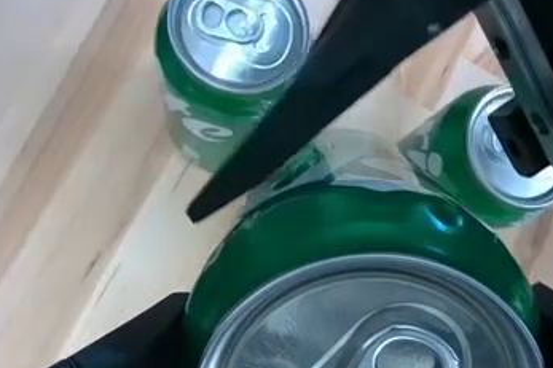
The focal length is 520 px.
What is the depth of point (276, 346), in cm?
8.5
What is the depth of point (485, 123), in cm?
21.6
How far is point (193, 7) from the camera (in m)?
0.191
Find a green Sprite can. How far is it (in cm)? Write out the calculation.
Location: (454, 150)
Edges: (448, 107), (523, 220)
Size in the image = sqrt((523 - 448)^2 + (220 - 107)^2) = 136 px
True size ≈ 5.8 cm
Depth = focal length * true size / size in the image = 520 * 5.8 / 136 = 22.2 cm
